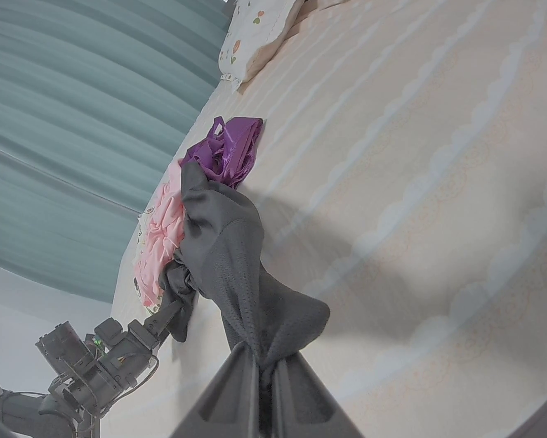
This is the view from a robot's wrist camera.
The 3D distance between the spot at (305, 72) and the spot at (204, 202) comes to 11.6 in.
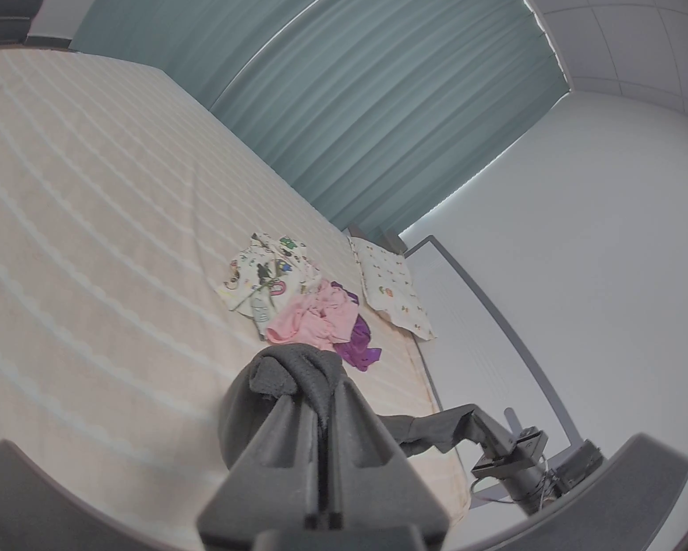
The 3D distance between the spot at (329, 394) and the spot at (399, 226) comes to 76.4 in.
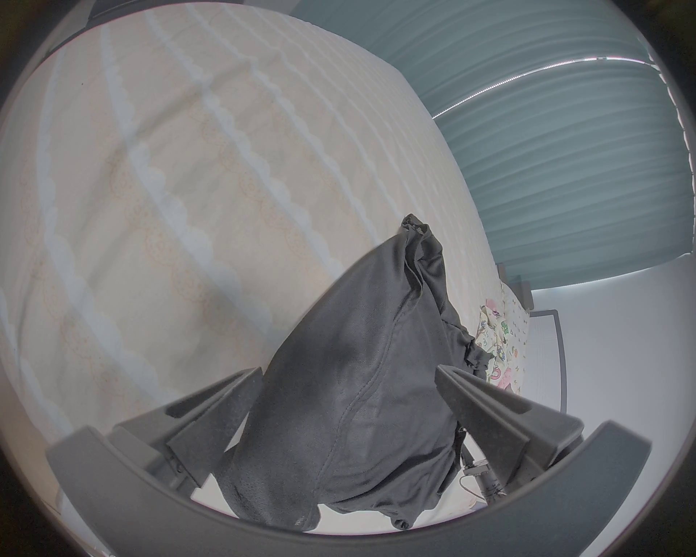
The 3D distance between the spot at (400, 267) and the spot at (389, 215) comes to 3.1 in.
